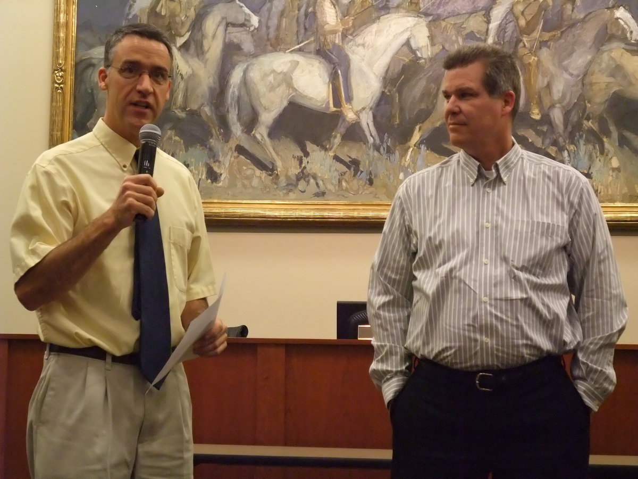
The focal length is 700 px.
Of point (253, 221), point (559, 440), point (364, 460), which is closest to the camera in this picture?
point (559, 440)

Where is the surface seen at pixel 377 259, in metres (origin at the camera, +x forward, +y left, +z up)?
(2.04, -0.17, -0.06)

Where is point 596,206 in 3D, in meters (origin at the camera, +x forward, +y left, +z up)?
(1.92, -0.77, 0.09)

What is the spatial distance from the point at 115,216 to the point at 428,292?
0.83m

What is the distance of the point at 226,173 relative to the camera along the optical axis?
14.3ft

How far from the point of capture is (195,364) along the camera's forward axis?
3.19 m

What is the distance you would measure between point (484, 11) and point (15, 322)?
11.5 ft

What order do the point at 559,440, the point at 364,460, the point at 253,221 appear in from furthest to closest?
the point at 253,221 > the point at 364,460 > the point at 559,440

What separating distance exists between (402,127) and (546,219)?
2518 mm

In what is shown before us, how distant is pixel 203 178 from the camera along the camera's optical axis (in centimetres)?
435

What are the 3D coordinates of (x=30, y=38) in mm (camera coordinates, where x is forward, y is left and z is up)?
(4473, 1855, 1295)

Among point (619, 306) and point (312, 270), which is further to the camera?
point (312, 270)

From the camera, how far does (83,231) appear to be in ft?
5.05

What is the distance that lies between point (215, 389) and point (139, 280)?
1.65 metres

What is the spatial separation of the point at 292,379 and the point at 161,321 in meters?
1.62

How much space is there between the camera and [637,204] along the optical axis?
417 cm

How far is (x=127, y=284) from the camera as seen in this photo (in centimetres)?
167

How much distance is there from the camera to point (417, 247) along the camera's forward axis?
196 cm

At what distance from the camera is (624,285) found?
4176 millimetres

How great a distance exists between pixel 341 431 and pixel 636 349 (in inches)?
53.4

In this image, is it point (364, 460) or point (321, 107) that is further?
point (321, 107)

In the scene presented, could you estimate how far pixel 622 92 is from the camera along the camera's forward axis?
13.9ft

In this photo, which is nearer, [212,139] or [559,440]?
[559,440]
